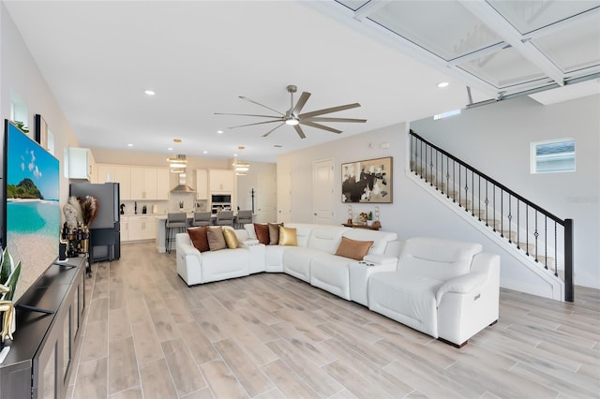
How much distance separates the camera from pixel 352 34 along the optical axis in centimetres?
249

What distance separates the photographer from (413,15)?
2178mm

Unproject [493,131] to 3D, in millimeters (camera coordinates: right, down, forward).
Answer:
(3653, -1282, 5223)

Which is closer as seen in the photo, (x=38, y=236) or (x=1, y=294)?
(x=1, y=294)

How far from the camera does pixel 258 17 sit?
7.45 feet

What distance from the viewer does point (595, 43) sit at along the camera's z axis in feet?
8.29

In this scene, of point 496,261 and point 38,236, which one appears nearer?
point 38,236

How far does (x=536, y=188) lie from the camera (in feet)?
15.4

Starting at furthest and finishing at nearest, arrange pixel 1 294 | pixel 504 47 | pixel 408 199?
1. pixel 408 199
2. pixel 504 47
3. pixel 1 294

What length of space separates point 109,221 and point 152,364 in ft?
15.2

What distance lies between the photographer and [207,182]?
9.53 metres

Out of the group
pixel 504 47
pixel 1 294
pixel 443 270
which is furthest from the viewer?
pixel 443 270

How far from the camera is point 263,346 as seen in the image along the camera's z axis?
8.28ft

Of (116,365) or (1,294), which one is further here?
(116,365)

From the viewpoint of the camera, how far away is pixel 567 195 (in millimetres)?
4344

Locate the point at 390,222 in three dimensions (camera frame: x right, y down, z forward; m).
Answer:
(1.87, 0.48, 5.73)

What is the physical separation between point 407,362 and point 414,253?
1.43 metres

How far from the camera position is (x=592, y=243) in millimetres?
4137

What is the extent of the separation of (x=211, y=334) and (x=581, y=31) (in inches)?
170

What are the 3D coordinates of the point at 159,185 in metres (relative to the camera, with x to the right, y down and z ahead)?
(-4.46, -0.43, 8.81)

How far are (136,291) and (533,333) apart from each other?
4.83 meters

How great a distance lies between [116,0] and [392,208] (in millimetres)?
5144

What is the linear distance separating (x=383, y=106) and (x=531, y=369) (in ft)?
12.0
